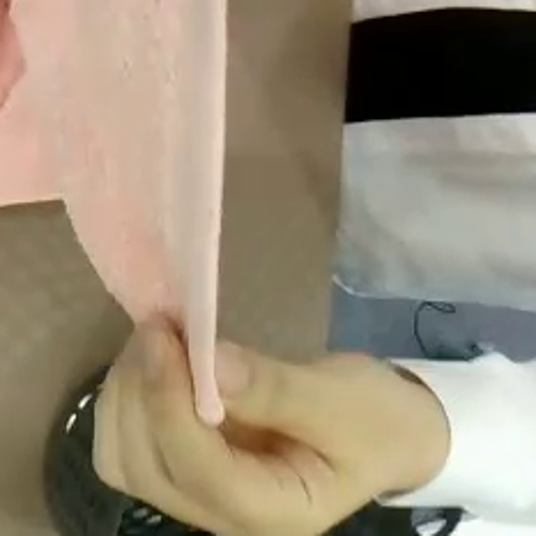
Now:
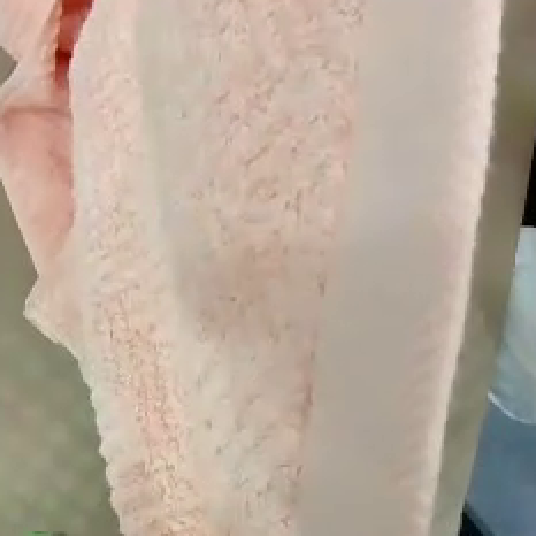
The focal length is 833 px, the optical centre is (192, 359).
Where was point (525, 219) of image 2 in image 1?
[346, 120]
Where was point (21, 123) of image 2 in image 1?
out of view
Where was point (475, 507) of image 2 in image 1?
hidden
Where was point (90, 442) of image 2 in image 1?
out of view
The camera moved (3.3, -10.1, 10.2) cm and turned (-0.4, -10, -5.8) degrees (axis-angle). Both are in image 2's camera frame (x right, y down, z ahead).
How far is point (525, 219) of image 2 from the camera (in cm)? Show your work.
In image 1: (346, 120)
Lens distortion: too large to triangulate
Estimated depth ≈ 59.9 cm
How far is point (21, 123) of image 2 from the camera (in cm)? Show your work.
In image 1: out of view, so can't triangulate
Estimated depth ≈ 46.8 cm
